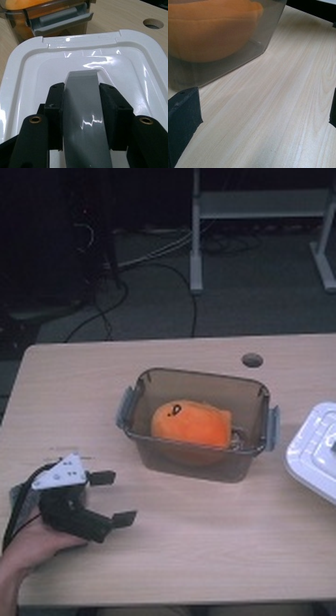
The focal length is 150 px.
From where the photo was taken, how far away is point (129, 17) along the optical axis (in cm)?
42.3

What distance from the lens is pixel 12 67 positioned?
15.1 cm

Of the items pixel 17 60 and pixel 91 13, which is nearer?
pixel 17 60

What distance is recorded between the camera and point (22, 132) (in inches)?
2.21

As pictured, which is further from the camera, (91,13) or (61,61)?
(91,13)

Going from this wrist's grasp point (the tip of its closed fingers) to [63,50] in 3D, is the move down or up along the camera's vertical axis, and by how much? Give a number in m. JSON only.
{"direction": "up", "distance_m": 0.044}

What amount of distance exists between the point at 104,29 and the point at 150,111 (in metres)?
0.310

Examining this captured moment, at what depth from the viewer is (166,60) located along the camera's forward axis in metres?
0.161

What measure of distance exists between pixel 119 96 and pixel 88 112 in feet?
0.062

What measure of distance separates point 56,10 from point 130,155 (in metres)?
0.205

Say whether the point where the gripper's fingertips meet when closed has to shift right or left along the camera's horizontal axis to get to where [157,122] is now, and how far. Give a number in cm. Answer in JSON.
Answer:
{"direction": "right", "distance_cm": 3.7}

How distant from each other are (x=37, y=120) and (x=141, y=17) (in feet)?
1.466

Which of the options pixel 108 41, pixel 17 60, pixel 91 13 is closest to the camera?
pixel 17 60

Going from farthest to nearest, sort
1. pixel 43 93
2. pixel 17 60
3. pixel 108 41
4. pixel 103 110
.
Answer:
pixel 108 41 → pixel 17 60 → pixel 43 93 → pixel 103 110

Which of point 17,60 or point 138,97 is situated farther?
point 17,60

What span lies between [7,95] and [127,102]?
0.096m

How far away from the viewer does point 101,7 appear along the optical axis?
45.8 cm

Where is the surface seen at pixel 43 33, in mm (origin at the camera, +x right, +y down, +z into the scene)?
(-55, -68, 201)

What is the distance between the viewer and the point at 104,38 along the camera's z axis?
0.181 metres

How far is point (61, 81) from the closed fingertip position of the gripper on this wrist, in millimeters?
34

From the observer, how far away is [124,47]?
18.1 centimetres

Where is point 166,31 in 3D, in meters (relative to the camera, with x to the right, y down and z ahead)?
(0.197, -0.125, 0.387)

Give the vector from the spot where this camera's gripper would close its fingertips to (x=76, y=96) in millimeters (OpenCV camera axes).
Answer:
(0, 1, -25)

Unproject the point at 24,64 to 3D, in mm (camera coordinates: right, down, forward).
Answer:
(-65, -21, 158)

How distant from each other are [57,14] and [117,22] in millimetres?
237

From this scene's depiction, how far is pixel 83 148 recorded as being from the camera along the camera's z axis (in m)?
0.070

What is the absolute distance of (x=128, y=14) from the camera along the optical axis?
43.5cm
